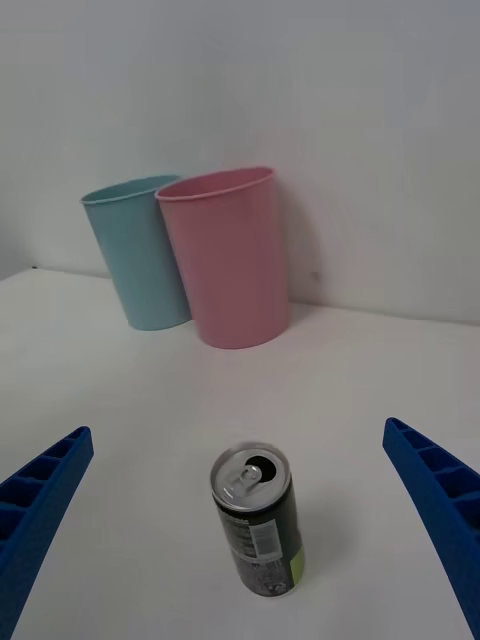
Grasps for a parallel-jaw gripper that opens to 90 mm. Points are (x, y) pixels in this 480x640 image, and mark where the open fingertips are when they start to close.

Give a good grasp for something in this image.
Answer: [[203, 517], [309, 490]]

